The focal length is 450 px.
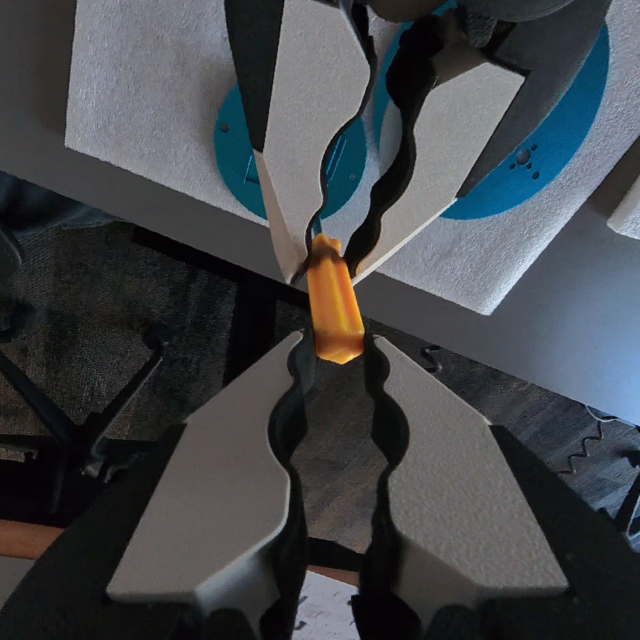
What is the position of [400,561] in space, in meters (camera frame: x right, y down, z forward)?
(0.013, 0.039, 0.066)

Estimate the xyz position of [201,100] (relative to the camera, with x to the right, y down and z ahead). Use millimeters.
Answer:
(-57, -106, 241)

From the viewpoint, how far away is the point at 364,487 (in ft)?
5.527

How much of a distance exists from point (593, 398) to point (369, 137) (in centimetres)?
31.9

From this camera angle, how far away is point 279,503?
74 mm

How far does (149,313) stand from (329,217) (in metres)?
0.988

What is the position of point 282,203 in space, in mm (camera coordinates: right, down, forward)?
(-12, -37, 155)

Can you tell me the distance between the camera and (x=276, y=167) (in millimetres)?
146

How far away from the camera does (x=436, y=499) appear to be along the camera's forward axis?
0.240ft

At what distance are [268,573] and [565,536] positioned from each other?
0.156ft

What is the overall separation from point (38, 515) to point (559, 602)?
94.1cm

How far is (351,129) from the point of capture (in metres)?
0.249

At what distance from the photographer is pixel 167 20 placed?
0.222 metres

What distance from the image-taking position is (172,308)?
1.161 meters

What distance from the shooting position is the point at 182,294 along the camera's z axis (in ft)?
3.723

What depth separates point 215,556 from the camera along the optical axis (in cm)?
6.5
